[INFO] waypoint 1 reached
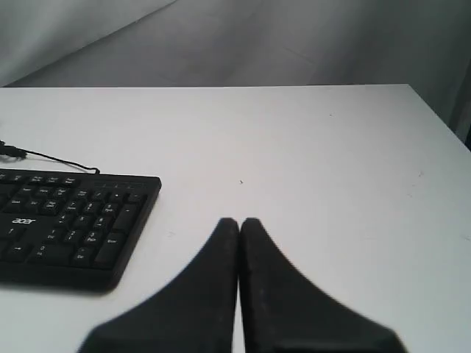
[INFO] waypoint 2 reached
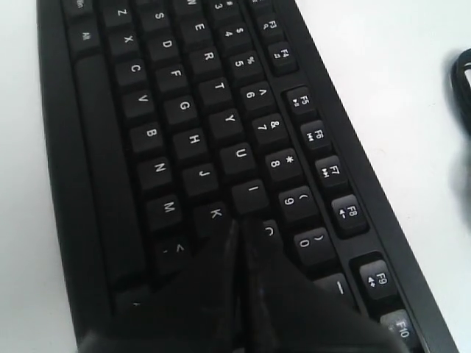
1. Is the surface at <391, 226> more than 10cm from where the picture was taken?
Yes.
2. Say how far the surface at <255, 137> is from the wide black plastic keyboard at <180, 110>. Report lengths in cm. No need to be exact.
4
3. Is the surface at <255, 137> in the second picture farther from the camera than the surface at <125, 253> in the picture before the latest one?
No.
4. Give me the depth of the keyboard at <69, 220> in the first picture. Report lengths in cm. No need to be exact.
34
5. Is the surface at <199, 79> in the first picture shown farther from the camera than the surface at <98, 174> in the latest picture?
Yes.
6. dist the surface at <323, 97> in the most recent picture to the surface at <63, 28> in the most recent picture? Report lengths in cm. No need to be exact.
15
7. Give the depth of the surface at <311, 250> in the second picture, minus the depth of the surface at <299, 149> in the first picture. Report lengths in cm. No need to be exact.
-34
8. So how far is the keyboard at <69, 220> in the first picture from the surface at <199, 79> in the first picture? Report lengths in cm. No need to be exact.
66
